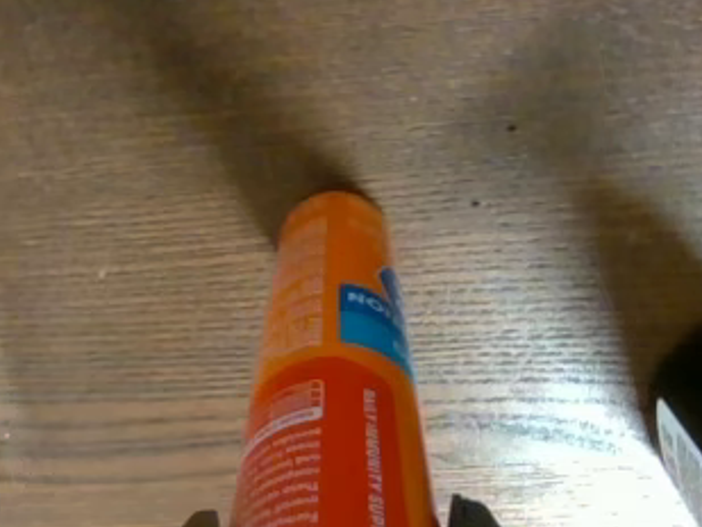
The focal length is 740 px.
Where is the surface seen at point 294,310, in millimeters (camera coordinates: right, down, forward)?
(-9, 8, 120)

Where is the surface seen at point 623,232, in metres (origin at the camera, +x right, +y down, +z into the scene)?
(0.067, -0.007, 0.186)

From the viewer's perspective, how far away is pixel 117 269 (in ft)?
0.61

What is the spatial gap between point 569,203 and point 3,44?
0.450 ft

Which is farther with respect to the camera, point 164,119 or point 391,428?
point 164,119

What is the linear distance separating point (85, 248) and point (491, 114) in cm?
10.4

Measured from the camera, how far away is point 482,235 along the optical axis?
0.607 feet

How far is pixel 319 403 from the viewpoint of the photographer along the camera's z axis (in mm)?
95

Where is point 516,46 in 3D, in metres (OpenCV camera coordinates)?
(0.037, -0.048, 0.167)

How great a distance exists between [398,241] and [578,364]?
0.06m

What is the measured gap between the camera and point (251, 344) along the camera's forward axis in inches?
7.68

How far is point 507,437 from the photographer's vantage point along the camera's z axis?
21.0cm

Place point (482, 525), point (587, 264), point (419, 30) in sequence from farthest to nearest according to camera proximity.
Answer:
point (587, 264) > point (419, 30) > point (482, 525)

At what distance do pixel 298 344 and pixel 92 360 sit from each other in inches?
4.22

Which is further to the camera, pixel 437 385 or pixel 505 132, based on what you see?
pixel 437 385

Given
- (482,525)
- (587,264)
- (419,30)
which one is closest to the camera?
(482,525)

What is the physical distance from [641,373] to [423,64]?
10.3 centimetres

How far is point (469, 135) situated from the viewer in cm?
17.5

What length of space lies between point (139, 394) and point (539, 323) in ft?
0.36

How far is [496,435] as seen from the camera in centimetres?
20.9

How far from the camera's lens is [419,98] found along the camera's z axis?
0.17 meters

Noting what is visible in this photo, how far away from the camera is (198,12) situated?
6.35 inches

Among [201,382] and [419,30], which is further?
[201,382]
